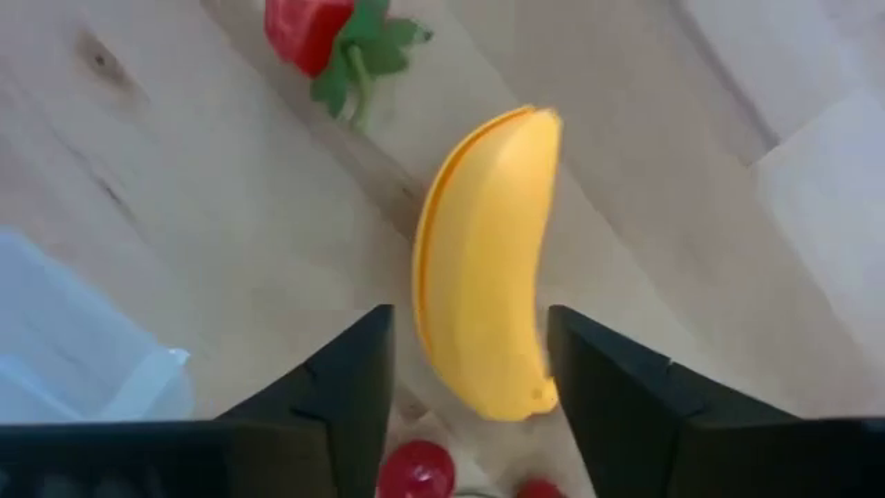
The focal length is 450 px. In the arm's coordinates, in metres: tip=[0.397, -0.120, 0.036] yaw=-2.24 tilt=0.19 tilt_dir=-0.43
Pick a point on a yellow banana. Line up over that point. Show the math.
Yellow banana: at (487, 260)
Going straight down, the gripper lands at: (481, 304)
Offset right in the image ≈ 0.001 m
Offset up in the image ≈ 0.011 m
Image right, in the arm's axes = (cos(yaw), sin(yaw)) = (cos(-2.24), sin(-2.24)) = (-0.620, -0.784)
Image up, in the arm's axes = (-sin(yaw), cos(yaw)) = (0.784, -0.620)
Move = offset right × image right + offset up × image up = 0.001 × (-0.620, -0.784) + 0.011 × (0.784, -0.620) = (0.008, -0.008) m
New position = tip + move = (0.397, -0.120) + (0.008, -0.008) = (0.405, -0.128) m
Distance to move = √(0.008² + (-0.008)²) = 0.011 m
Lined up already (within 0.02 m)? 0.011 < 0.02, so yes
